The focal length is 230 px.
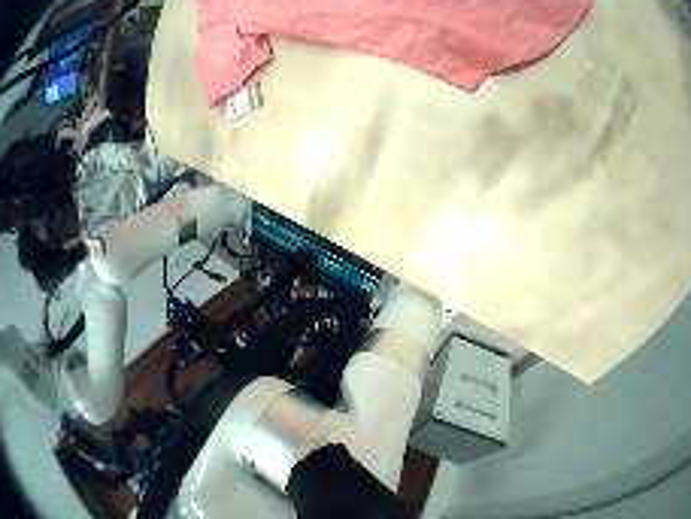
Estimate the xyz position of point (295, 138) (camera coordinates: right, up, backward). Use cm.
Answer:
(-7.3, 17.1, -30.2)

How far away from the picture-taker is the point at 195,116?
38.4 centimetres

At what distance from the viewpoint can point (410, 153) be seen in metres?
0.238

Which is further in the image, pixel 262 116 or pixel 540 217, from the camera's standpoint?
pixel 262 116

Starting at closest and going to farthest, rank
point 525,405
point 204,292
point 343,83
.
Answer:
point 343,83 → point 525,405 → point 204,292

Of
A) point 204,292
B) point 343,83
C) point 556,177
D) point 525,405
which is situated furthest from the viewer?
point 204,292

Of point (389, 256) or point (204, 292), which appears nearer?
point (389, 256)

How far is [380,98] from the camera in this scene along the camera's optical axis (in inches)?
8.81

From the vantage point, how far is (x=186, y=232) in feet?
1.265

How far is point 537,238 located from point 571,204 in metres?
0.053

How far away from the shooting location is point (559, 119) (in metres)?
0.140

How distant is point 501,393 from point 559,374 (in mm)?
300

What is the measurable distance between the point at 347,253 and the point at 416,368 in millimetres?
245

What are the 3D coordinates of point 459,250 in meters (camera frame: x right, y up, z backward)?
(0.139, 0.012, -0.260)

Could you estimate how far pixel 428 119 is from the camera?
0.210m

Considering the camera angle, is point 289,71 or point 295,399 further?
point 289,71

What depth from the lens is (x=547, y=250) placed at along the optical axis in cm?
20.0

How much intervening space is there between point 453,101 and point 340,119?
0.133 metres

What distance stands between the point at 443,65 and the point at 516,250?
0.215m

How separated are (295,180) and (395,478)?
0.379 m

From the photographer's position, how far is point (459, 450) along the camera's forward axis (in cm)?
81.8

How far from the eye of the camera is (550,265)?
204 mm

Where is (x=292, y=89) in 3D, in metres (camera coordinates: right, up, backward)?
(-0.077, 0.229, -0.267)
